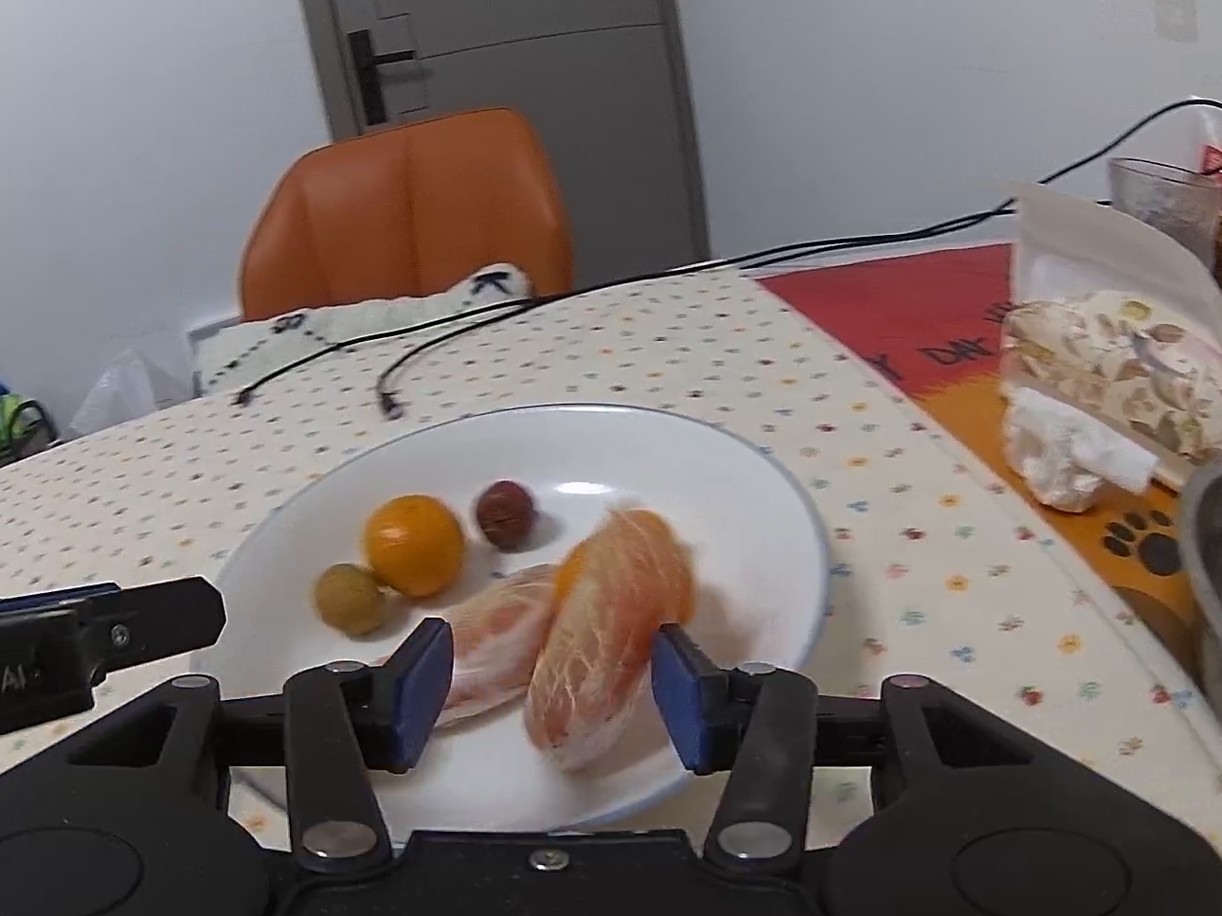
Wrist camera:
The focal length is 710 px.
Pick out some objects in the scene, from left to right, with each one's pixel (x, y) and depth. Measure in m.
1. clear plastic food bag: [125, 391]; 1.448 m
2. small brown fruit: [348, 598]; 0.243 m
3. orange fruit: [414, 545]; 0.250 m
4. brown leather chair: [417, 208]; 0.910 m
5. small brown fruit: [506, 512]; 0.272 m
6. white round plate: [756, 541]; 0.228 m
7. crumpled white tissue: [1065, 455]; 0.231 m

